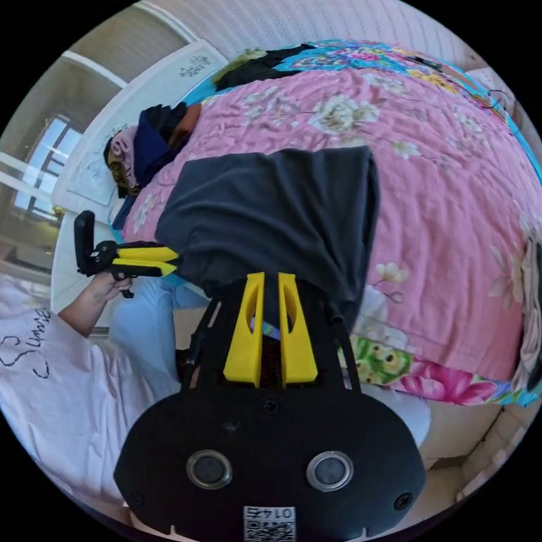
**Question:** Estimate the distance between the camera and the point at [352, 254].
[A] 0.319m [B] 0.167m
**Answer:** [B]

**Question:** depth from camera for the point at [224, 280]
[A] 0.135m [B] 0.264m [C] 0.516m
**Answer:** [B]

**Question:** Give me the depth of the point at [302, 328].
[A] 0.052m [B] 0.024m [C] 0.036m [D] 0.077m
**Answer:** [D]

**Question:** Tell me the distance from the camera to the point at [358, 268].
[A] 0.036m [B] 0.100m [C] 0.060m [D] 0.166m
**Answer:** [D]

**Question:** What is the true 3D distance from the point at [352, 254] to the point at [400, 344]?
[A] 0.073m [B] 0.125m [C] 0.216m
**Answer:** [B]

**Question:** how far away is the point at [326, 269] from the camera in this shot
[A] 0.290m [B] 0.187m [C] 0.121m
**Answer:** [B]

